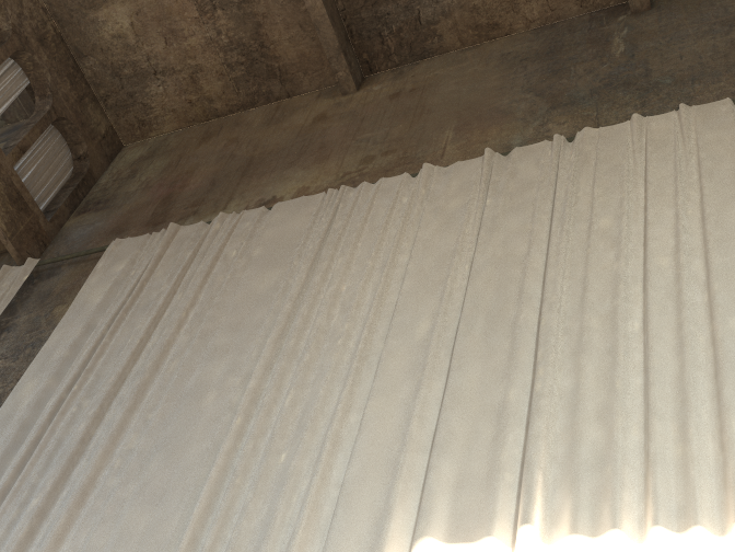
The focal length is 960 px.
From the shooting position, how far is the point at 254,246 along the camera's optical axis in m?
8.67

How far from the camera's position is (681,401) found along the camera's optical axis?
5.34 metres

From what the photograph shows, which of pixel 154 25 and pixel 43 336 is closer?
pixel 43 336

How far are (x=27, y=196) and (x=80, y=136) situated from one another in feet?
4.74

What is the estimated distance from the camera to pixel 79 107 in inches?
473

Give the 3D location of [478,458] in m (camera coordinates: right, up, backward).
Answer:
(0.64, -1.05, -5.52)

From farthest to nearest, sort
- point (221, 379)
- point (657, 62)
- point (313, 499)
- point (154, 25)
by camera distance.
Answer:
point (154, 25)
point (657, 62)
point (221, 379)
point (313, 499)

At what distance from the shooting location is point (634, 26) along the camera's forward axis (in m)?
9.87

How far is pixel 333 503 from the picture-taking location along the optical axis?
573 cm

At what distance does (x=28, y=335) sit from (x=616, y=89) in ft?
19.6

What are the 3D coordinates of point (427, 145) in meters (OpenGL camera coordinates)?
(0.56, 1.24, -9.45)

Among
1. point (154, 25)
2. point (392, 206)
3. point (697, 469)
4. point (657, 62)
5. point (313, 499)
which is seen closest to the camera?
point (697, 469)

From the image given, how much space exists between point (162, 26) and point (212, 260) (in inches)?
164

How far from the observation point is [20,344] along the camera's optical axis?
30.2ft

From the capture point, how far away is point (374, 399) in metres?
6.26

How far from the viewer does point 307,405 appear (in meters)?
6.50

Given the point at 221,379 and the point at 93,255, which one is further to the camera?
the point at 93,255

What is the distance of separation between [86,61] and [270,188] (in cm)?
374

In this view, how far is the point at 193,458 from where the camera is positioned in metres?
6.46

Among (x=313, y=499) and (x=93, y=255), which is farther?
(x=93, y=255)

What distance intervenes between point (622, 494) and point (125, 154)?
913cm

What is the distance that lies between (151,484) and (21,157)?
5780 millimetres

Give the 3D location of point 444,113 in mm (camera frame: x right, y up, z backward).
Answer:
(760, 1605, -9881)
